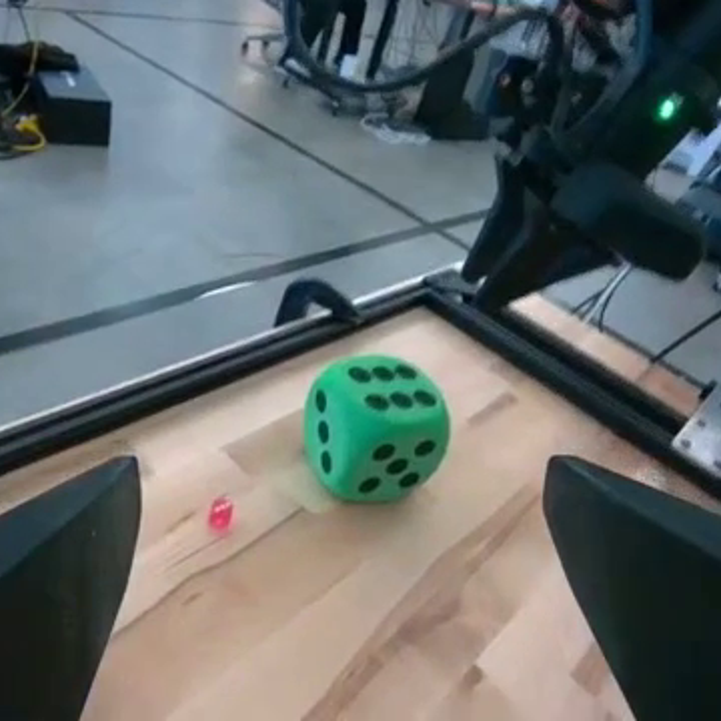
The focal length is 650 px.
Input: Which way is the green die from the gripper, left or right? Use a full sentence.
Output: To center on the green die, the arm must translate right.
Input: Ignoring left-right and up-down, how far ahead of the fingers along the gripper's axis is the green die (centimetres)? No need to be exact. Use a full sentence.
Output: Along the gripper's pointing direction, the green die lies ahead of the fingertips by 29cm.
